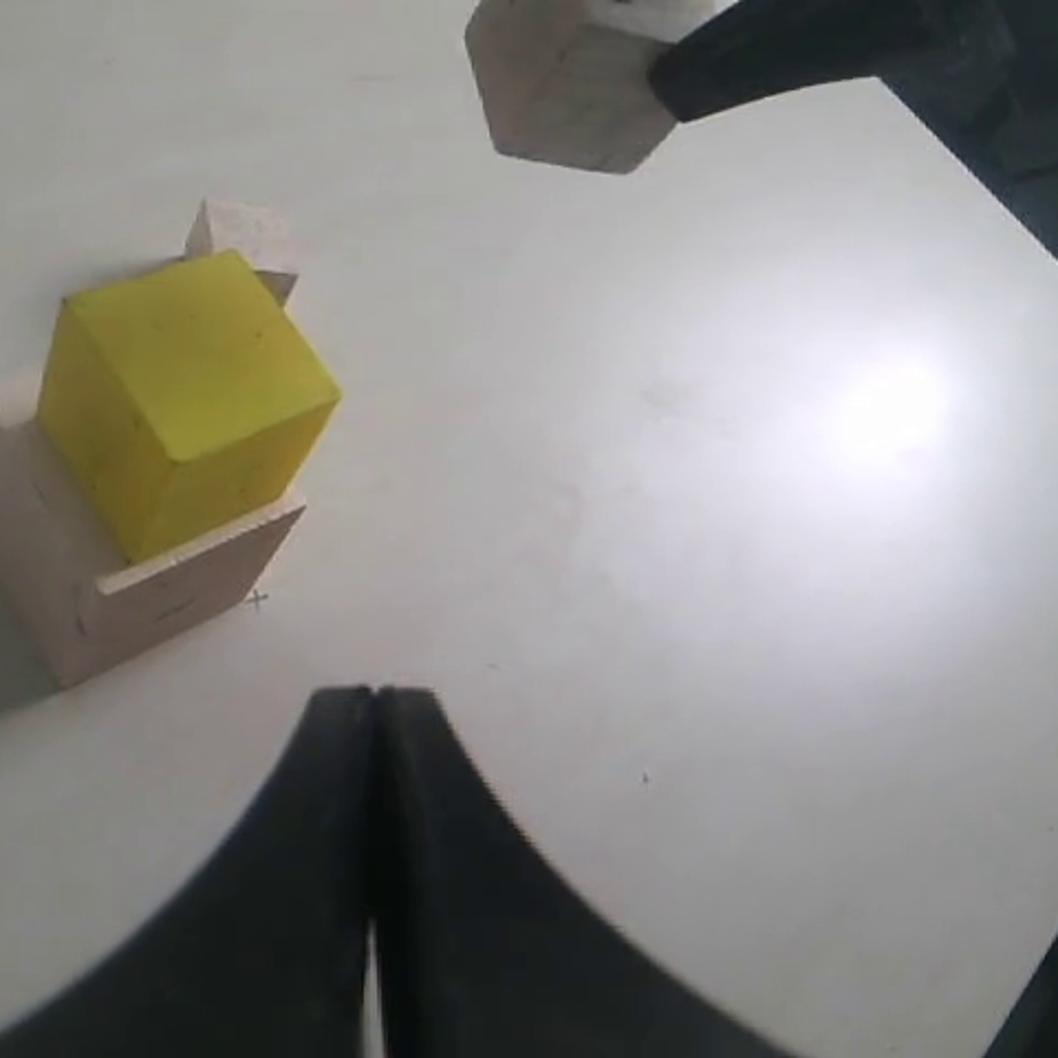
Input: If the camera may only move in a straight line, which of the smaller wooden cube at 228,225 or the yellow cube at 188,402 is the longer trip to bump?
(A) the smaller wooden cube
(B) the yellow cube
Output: (A)
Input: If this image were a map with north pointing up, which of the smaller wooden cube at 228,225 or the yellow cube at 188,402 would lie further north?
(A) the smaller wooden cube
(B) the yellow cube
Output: (A)
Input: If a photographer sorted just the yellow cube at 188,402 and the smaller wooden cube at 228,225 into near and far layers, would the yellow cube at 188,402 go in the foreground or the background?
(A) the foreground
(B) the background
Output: (A)
